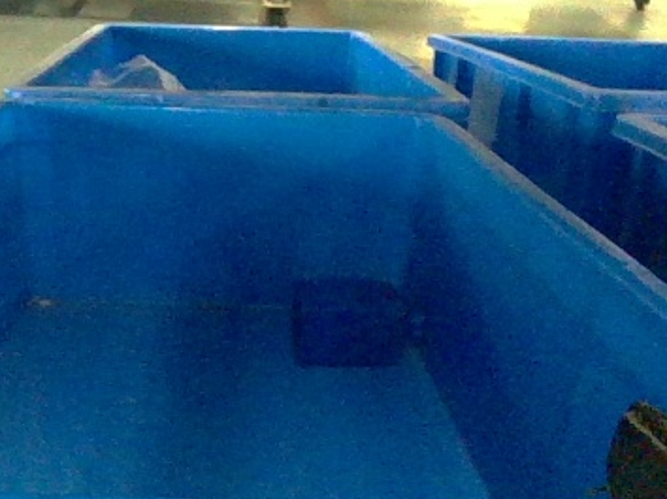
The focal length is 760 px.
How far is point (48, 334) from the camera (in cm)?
54.3
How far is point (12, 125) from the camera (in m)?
0.534
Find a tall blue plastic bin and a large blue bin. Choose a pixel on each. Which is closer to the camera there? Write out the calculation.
Tall blue plastic bin: at (547, 95), depth: about 65.7 cm
Large blue bin: at (242, 66), depth: about 98.6 cm
Depths: 65.7 < 98.6
Answer: tall blue plastic bin
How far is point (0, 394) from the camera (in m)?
0.482
